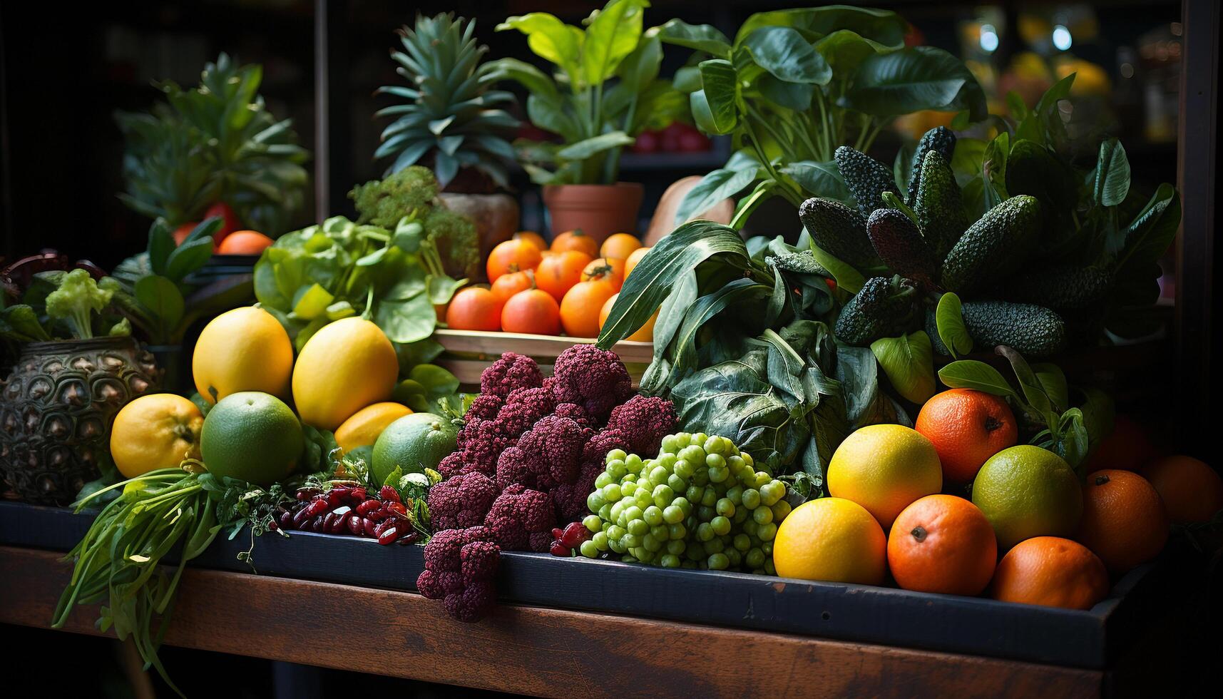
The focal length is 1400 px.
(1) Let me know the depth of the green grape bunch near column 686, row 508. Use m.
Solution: 0.901 m
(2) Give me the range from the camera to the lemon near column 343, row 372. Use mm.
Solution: 1110 mm
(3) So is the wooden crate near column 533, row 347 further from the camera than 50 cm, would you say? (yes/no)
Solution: yes
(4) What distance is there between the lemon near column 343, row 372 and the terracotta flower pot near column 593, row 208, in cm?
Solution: 34.2 cm
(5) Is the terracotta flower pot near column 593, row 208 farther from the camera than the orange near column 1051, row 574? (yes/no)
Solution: yes
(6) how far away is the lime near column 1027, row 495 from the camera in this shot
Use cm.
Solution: 89.7 cm
